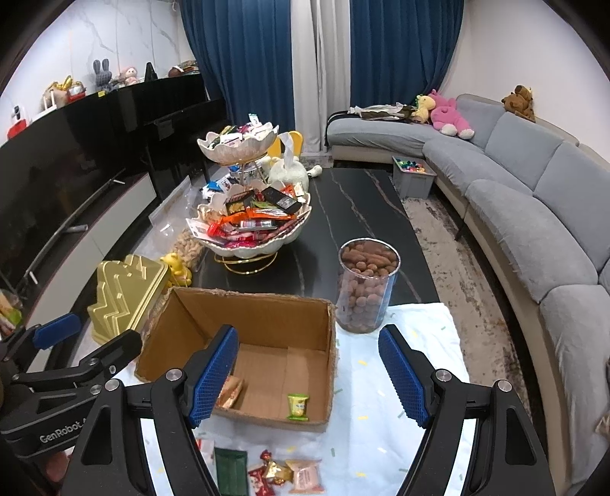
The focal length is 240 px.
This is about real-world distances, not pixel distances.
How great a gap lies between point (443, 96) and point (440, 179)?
4.848 feet

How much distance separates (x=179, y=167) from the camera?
169.6cm

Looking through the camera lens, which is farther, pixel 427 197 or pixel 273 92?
pixel 273 92

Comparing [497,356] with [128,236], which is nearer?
[497,356]

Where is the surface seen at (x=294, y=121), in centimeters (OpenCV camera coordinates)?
(-14.9, -144.9, 211.4)

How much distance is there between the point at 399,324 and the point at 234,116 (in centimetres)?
255.9

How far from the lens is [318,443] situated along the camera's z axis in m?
0.268

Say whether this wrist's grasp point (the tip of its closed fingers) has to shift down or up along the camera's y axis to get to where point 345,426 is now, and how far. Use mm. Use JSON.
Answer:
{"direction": "down", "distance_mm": 207}

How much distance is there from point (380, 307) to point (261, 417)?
25.2 cm

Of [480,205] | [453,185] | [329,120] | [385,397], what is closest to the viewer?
[385,397]

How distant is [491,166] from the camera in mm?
1077

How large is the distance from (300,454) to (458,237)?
53.14 inches

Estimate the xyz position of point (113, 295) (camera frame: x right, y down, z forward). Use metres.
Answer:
(-0.329, 0.056, 0.294)

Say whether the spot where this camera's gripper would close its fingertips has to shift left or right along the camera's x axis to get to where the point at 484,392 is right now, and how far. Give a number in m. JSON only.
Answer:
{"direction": "right", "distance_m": 0.067}

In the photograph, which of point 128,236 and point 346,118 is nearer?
point 128,236

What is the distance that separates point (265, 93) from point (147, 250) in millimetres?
1851

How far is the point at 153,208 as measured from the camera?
1.421 meters

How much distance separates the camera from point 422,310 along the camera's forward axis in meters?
0.420

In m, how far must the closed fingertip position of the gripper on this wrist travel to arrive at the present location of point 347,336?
0.295

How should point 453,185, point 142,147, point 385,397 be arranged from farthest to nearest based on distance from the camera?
point 142,147, point 453,185, point 385,397

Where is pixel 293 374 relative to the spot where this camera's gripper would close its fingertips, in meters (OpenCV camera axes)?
(-0.025, 0.140, 0.214)

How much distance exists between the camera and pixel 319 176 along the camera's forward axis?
887mm

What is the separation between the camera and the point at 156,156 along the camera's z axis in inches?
51.83

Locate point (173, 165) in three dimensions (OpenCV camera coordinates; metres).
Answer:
(-1.098, -0.794, 1.567)

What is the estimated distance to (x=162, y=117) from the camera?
3.848 ft

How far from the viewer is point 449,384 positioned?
0.216 ft

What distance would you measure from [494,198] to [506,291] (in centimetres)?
40.4
